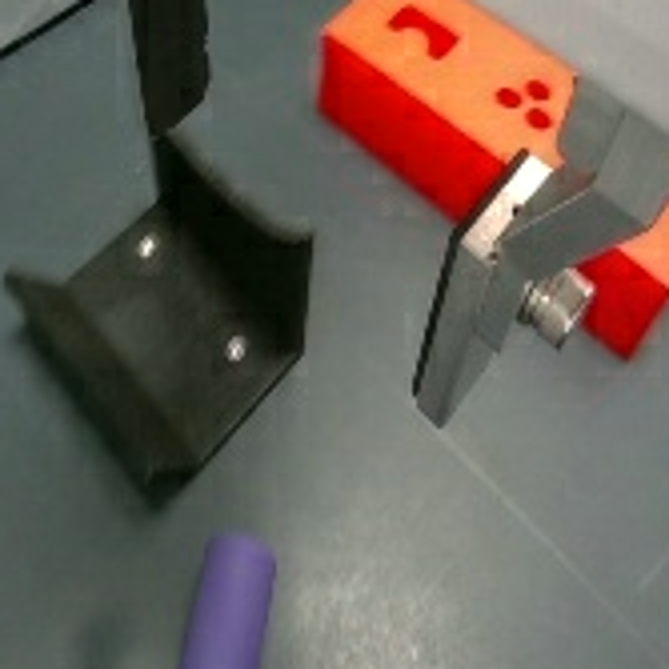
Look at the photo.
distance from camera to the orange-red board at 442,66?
about 0.39 metres
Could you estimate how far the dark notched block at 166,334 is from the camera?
about 0.34 metres
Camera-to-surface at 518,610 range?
about 0.30 metres
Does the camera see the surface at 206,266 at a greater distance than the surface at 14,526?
yes
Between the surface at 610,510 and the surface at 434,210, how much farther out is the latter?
about 0.08 metres
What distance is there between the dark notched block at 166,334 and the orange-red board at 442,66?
about 0.21 metres
